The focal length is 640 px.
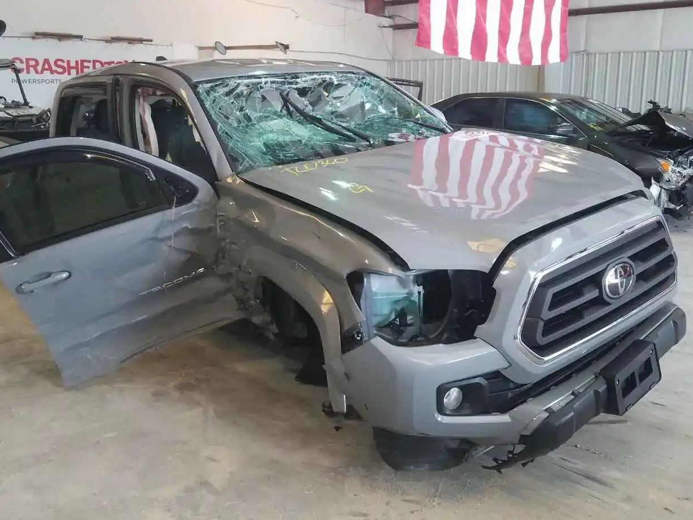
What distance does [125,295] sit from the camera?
2.97 m

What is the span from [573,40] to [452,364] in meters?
12.8

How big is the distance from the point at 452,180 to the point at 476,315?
0.71 m

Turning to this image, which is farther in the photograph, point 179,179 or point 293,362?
point 293,362

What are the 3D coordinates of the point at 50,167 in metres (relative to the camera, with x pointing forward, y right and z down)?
(2.78, -1.31, -0.41)

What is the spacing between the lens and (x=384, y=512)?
234 centimetres

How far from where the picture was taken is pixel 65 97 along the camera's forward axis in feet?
13.7

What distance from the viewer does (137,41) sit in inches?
472

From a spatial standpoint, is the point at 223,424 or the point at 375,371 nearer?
the point at 375,371

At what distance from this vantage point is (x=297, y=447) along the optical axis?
2.73m

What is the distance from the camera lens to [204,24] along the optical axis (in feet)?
42.6

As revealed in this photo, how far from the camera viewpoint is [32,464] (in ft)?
8.67

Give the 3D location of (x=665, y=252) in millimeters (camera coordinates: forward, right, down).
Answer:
(2631, 1283, -32)

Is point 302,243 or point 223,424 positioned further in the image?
point 223,424

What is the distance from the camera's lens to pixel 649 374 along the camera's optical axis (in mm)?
2409

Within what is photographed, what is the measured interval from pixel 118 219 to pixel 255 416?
1.11 meters

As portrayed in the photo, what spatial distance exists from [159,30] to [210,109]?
10.5 m

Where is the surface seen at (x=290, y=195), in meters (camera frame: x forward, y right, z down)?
(2.58, -0.23, -0.26)

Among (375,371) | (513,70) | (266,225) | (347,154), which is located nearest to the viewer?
(375,371)

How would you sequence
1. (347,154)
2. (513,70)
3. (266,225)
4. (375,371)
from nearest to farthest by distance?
(375,371) → (266,225) → (347,154) → (513,70)

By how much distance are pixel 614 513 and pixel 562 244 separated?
98cm

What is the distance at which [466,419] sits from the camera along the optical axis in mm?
2113

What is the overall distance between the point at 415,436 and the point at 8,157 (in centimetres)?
202
